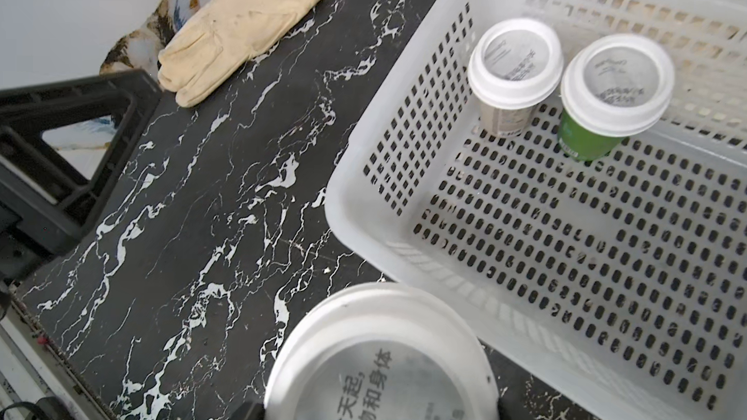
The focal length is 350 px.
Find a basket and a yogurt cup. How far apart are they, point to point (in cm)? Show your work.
Basket: pixel (677, 275), depth ≈ 27.5 cm
Yogurt cup: pixel (518, 58), depth ≈ 28.1 cm
Difference in the image plane ≈ 20.5 cm
Depth difference = 28.1 - 27.5 = 0.6 cm
Total distance = sqrt(difference in the image plane^2 + depth difference^2) = sqrt(20.5^2 + 0.6^2) = 20.5 cm
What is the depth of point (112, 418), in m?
0.351
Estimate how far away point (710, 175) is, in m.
0.294
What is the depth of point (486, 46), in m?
0.282
